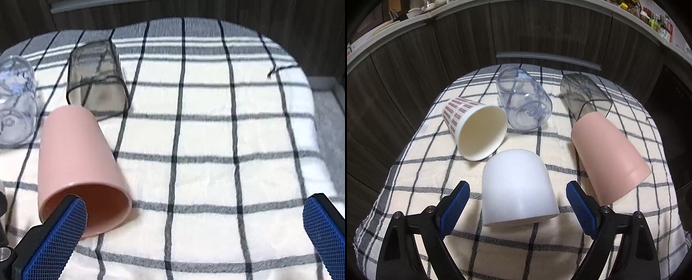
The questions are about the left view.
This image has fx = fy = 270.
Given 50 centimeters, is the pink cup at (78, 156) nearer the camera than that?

Yep.

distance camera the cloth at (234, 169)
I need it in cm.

24.7 centimeters.

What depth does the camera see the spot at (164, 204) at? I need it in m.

0.233 meters.

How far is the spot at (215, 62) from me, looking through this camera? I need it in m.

0.354 meters.

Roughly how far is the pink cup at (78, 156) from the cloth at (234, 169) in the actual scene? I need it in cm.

13.9 centimeters.

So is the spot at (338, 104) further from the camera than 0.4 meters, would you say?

Yep.

